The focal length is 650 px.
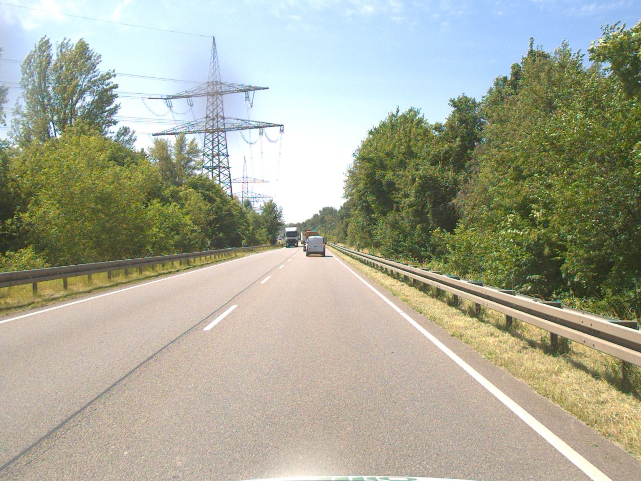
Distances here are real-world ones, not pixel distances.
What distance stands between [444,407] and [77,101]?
196ft

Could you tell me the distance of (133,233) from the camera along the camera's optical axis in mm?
37157

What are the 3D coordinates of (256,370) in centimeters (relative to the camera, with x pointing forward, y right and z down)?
(761, -75, 146)

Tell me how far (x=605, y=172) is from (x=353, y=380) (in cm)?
950

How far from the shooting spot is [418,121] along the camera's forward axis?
64.6 meters

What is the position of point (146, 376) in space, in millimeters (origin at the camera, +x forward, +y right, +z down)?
(7236, -1934, 1439)

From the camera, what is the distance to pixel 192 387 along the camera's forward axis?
676cm

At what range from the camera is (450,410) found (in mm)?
5873

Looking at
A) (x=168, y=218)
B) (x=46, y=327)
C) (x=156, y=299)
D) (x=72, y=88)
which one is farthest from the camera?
(x=72, y=88)

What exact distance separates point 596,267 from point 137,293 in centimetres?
1204

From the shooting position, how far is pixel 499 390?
665 centimetres

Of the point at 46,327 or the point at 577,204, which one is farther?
the point at 577,204

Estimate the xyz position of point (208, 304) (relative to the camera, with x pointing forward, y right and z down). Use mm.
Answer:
(15143, -2600, 1420)

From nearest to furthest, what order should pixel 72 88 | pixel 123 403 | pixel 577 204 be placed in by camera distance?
pixel 123 403
pixel 577 204
pixel 72 88

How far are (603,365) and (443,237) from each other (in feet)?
75.7

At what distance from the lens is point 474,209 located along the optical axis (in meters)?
27.7

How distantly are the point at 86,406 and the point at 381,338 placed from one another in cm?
519

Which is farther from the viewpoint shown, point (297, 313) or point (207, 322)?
point (297, 313)

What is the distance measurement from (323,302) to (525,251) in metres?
5.89

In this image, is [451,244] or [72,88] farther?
[72,88]

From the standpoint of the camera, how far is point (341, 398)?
6.34 metres

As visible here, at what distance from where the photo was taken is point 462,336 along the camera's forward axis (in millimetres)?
10250

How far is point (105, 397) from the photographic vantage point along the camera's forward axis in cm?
629
